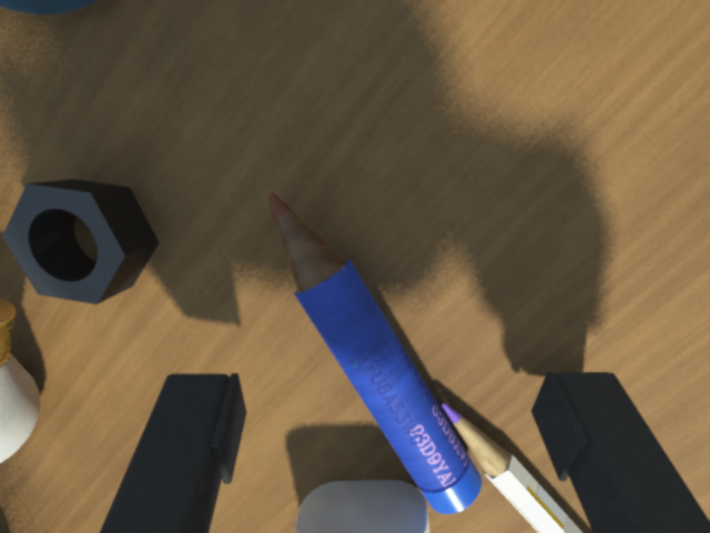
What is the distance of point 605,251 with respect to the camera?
0.093 m

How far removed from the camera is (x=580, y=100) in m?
0.086

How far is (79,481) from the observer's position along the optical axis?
13.2 centimetres

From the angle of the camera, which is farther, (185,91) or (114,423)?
(114,423)

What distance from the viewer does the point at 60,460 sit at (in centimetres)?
13.1

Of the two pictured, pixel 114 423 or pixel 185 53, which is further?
pixel 114 423

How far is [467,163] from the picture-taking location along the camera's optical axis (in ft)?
0.302

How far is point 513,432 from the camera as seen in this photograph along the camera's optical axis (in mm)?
108

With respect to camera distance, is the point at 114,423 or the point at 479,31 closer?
the point at 479,31

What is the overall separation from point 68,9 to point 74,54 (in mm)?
11

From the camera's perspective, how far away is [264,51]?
0.091 m

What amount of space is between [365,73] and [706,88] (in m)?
0.067

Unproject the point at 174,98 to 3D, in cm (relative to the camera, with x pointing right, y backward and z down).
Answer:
(-4.1, -9.6, -3.8)

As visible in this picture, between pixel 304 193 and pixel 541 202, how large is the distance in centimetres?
5.3

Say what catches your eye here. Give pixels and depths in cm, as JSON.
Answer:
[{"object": "marker", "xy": [377, 365], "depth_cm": 9.2}, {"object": "nut", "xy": [60, 249], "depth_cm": 10.4}]

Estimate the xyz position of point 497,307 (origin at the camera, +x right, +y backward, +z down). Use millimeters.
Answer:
(33, -100, 9)

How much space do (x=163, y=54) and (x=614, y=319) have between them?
0.384 feet

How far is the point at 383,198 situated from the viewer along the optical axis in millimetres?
96
